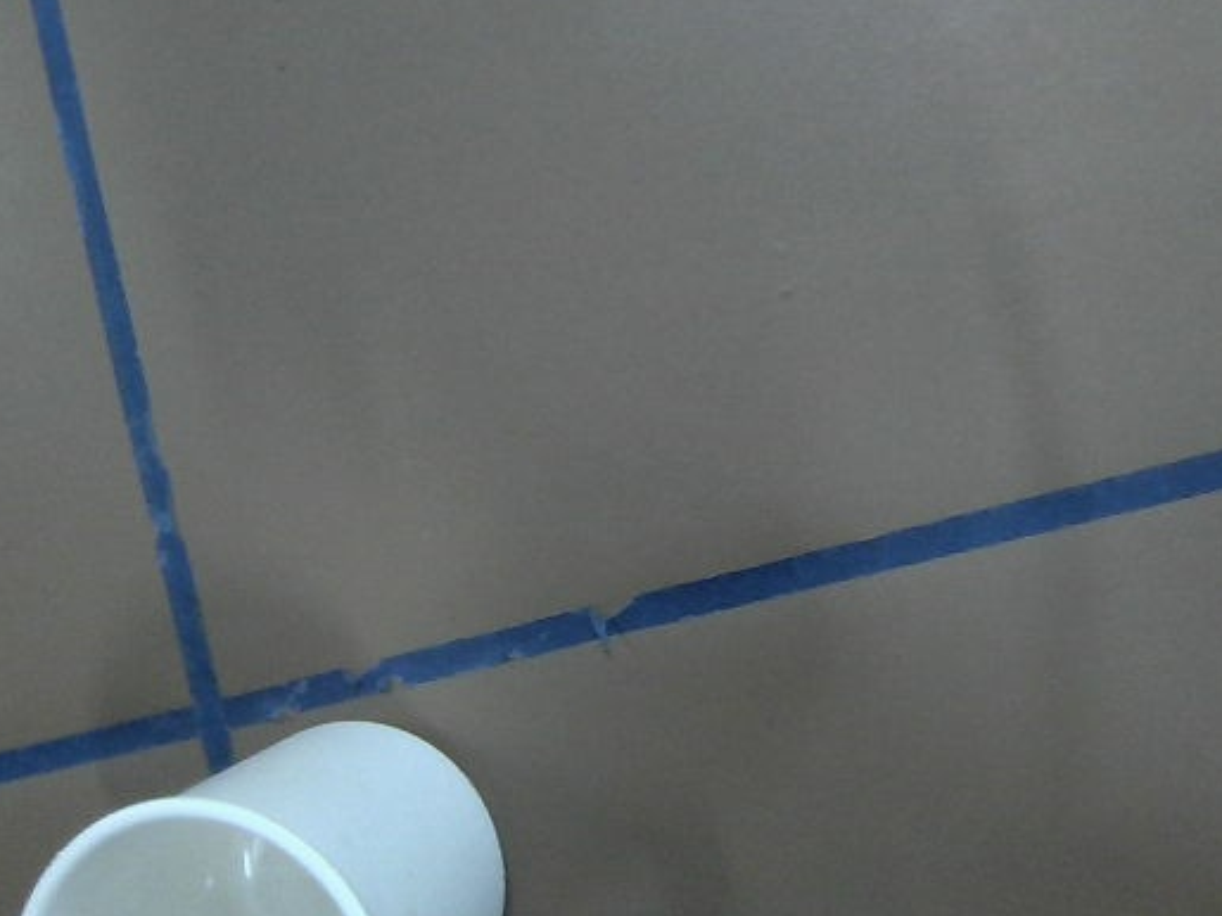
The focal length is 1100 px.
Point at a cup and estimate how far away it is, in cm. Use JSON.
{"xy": [342, 845], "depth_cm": 24.4}
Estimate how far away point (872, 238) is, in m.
0.300
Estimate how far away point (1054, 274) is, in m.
0.291
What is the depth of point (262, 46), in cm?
33.8
